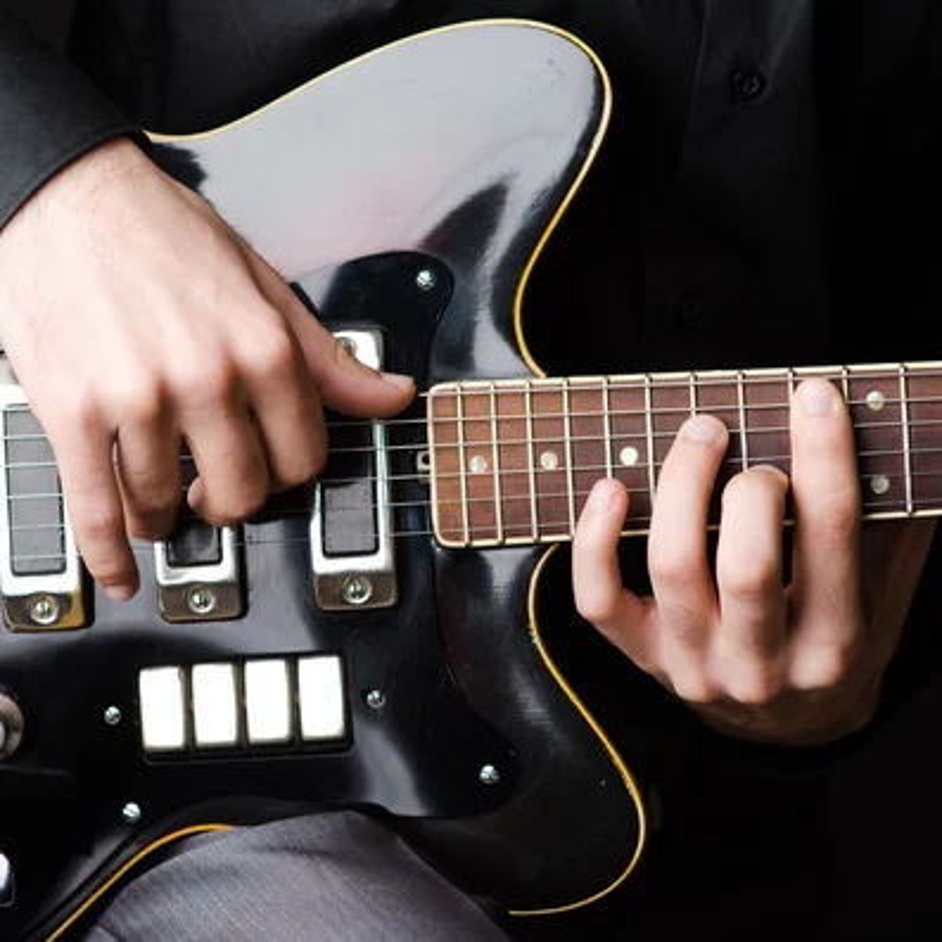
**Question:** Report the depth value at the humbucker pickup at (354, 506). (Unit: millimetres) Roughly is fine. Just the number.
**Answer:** 655

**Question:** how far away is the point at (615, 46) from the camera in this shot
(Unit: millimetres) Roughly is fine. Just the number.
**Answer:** 727

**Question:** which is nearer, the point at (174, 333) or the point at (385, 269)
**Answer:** point at (174, 333)

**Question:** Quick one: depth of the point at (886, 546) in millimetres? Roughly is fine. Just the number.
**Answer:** 742

